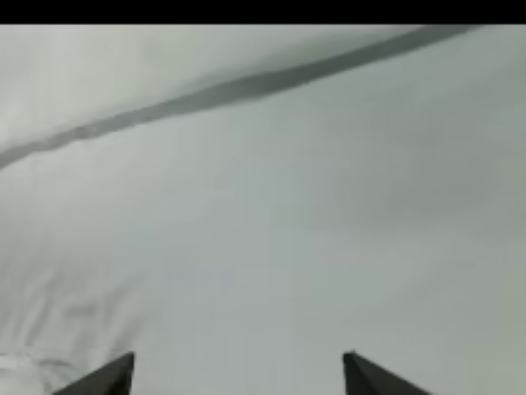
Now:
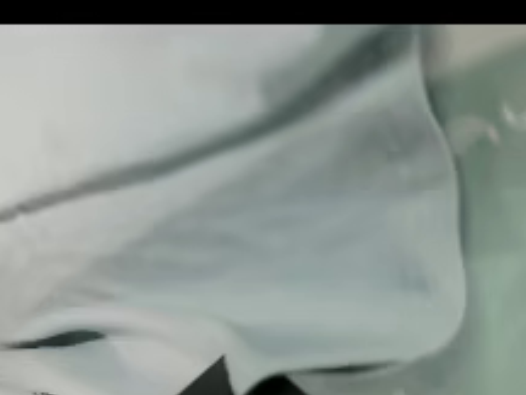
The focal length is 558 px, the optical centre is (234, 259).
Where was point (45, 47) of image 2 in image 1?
out of view
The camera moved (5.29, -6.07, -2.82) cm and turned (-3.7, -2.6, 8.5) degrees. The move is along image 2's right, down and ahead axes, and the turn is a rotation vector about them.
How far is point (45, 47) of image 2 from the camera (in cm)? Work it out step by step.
Match in image 1: out of view, so can't triangulate
Estimated depth ~ 33.7 cm
